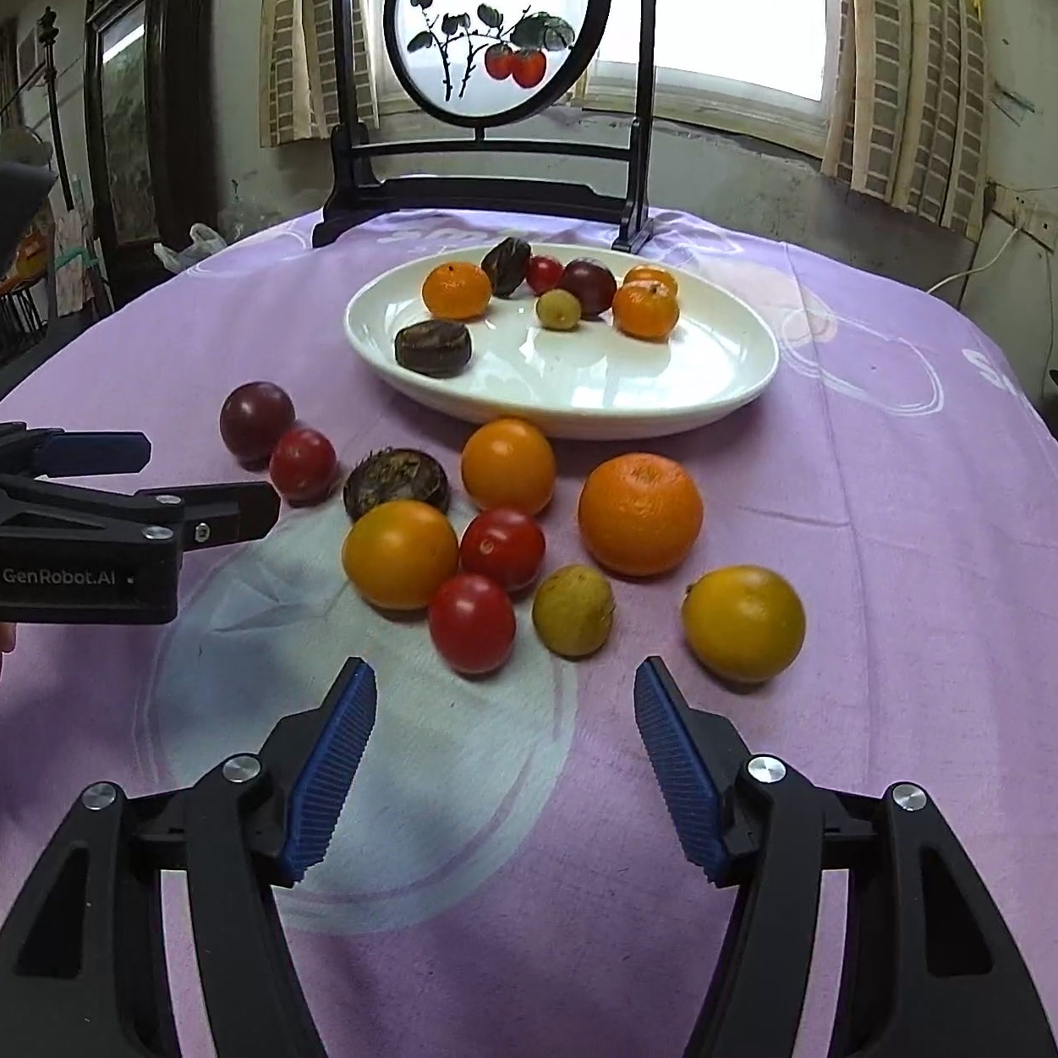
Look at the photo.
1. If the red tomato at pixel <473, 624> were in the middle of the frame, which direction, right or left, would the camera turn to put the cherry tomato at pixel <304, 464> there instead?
Left.
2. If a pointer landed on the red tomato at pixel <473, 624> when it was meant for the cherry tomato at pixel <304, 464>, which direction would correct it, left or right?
Left.
